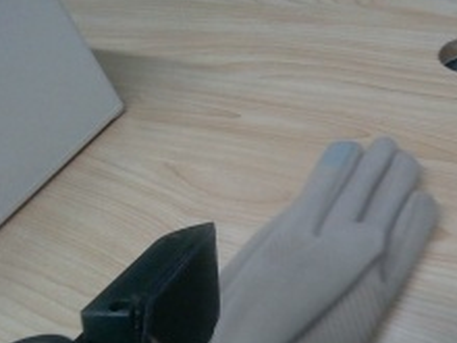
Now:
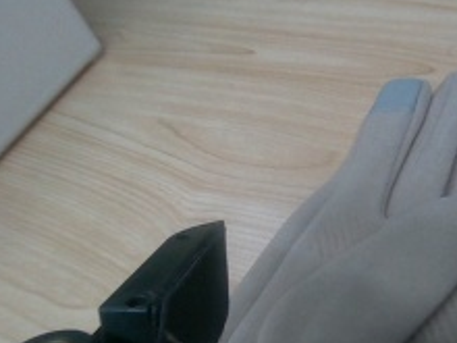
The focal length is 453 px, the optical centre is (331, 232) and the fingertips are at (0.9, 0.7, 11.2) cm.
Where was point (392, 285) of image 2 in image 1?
[312, 278]
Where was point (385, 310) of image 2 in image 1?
[306, 294]
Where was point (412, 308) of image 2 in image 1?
[324, 294]
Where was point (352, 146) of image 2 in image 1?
[303, 188]
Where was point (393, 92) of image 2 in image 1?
[334, 151]
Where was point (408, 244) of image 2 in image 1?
[325, 252]
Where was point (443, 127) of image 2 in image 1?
[363, 177]
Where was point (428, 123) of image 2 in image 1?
[356, 173]
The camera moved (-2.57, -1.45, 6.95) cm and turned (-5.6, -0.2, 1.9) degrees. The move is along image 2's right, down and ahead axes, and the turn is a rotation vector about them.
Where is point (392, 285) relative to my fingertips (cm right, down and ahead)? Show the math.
Same point in image 1: (312, 278)
Lens distortion: small
Without the rotation = (312, 278) rotated by (5.6, 0.2, -1.9) degrees = (314, 234)
Shift in x = 314 − 392 = -78 px
Pixels from centre = 314 − 331 = -17 px
Depth = (focal length × move right − pixels from centre × move ahead) ÷ shift = (453 × (-2.57) − (-17) × 6.95) ÷ (-78) = (-1164.21 − (-118.15)) ÷ (-78) = -1046.06 ÷ (-78) = 13.4 cm
Right of the camera = (x − centre x) × depth ÷ focal length = (392 − 331) × 13.4 ÷ 453 = 1.8 cm
Down from the camera = (y − centre y) × depth ÷ focal length = (285 − 232) × 13.4 ÷ 453 = 1.6 cm
Offset = (right, down, depth) − fingertips = (1.8, 1.6, 13.4) − (0.9, 0.7, 11.2) = (0.9, 0.9, 2.2) cm
Is that point where the fingertips would close? no
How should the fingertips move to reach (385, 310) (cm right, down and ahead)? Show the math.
Same point in image 1: (306, 294)
Lens distortion: small
Without the rotation = (306, 294) rotated by (5.6, 0.2, -1.9) degrees = (309, 250)
Shift in x = 309 − 385 = -76 px
Pixels from centre = 309 − 331 = -22 px
Depth = (focal length × move right − pixels from centre × move ahead) ÷ shift = (453 × (-2.57) − (-22) × 6.95) ÷ (-76) = (-1164.21 − (-152.9)) ÷ (-76) = -1011.31 ÷ (-76) = 13.3 cm
Right of the camera = (x − centre x) × depth ÷ focal length = (385 − 331) × 13.3 ÷ 453 = 1.6 cm
Down from the camera = (y − centre y) × depth ÷ focal length = (310 − 232) × 13.3 ÷ 453 = 2.3 cm
Offset = (right, down, depth) − fingertips = (1.6, 2.3, 13.3) − (0.9, 0.7, 11.2) = (0.7, 1.6, 2.1) cm
Is that point where the fingertips would close? no
